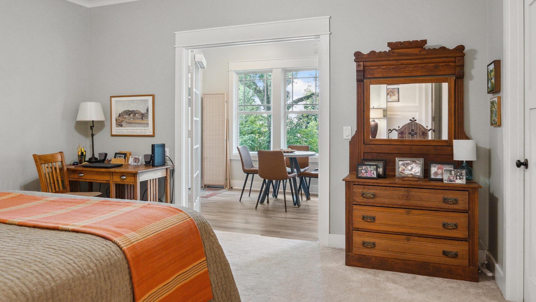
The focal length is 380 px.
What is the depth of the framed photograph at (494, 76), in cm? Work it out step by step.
Opposite edges: (494, 60), (494, 93)
Actual size ≈ 24.4 cm
Apparent size = 93 − 60 = 33 px
Distance = focal length × actual size / apparent size = 380 × 24.4 / 33 = 281.0 cm
